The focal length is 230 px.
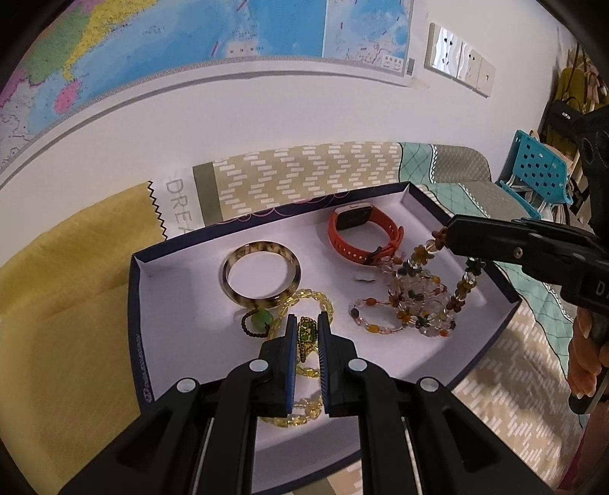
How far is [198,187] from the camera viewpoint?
221mm

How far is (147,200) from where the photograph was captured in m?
0.200

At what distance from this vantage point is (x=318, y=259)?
0.197 m

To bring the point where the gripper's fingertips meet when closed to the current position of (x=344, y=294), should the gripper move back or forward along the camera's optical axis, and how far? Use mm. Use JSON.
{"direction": "forward", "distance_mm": 48}

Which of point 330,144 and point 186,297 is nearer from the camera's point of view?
point 186,297

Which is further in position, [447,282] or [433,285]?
[447,282]

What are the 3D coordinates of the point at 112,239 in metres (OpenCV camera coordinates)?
(-0.216, -0.027, 0.196)

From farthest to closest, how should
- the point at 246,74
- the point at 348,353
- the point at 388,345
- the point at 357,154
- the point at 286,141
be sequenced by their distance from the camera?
1. the point at 357,154
2. the point at 286,141
3. the point at 246,74
4. the point at 388,345
5. the point at 348,353

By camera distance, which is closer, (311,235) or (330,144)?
(311,235)

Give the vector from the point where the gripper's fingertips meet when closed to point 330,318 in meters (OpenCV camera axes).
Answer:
(0.018, 0.004, 0.031)

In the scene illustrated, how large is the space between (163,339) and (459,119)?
22.38 inches

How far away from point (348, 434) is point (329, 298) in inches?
3.93

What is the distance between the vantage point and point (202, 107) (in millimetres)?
181

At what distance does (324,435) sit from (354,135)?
0.331m

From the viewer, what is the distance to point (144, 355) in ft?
0.383

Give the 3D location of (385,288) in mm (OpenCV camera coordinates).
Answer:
(66, 20, 183)

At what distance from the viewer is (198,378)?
127 millimetres

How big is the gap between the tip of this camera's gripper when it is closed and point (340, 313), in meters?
0.046

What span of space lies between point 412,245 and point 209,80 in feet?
0.872

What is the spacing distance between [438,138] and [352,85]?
228 millimetres

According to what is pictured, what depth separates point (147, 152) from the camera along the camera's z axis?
18.4 centimetres

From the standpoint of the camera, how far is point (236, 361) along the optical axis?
0.138 meters

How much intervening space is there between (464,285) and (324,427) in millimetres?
119

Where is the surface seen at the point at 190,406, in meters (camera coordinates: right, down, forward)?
(-0.036, 0.044, 0.056)

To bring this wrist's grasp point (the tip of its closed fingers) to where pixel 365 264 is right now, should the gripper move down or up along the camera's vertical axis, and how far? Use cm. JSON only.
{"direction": "up", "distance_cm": 3.4}

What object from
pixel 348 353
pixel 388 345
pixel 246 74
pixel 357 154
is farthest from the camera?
pixel 357 154

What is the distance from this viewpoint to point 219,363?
0.136 m
